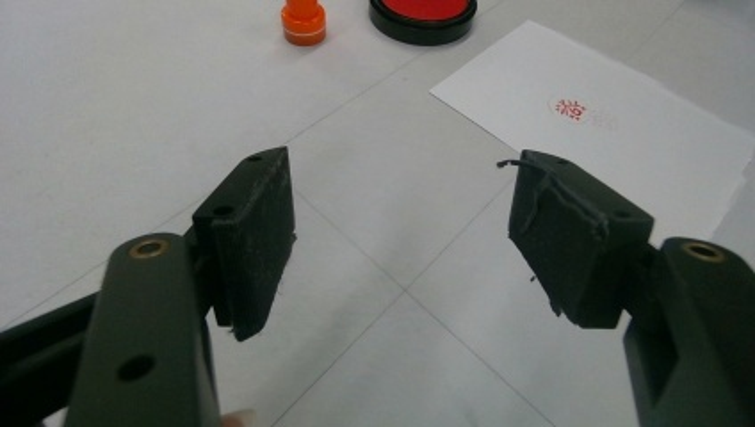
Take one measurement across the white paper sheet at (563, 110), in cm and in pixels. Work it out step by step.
Real size ≈ 15.0 cm
Endpoints: (472, 60), (729, 203)
Size in pixels = √((729 - 472)² + (203 - 60)²) = 294 px
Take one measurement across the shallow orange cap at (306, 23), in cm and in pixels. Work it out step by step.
Real size ≈ 2.5 cm
Endpoints: (282, 23), (324, 23)
Size in pixels = 324 - 282 = 42 px
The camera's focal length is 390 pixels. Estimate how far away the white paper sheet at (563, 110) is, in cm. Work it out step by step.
Distance from the camera = focal length · real size / size in pixels = 390 · 15.0 / 294 = 19.9 cm
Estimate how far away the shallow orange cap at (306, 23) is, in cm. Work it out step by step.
Distance from the camera = focal length · real size / size in pixels = 390 · 2.5 / 42 = 23.2 cm
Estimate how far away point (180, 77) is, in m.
0.21
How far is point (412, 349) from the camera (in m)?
0.14
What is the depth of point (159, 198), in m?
0.17
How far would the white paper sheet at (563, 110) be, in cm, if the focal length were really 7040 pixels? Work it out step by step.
Distance from the camera = focal length · real size / size in pixels = 7040 · 15.0 / 294 = 359.2 cm
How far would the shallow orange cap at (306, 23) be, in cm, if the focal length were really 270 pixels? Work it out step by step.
Distance from the camera = focal length · real size / size in pixels = 270 · 2.5 / 42 = 16.1 cm
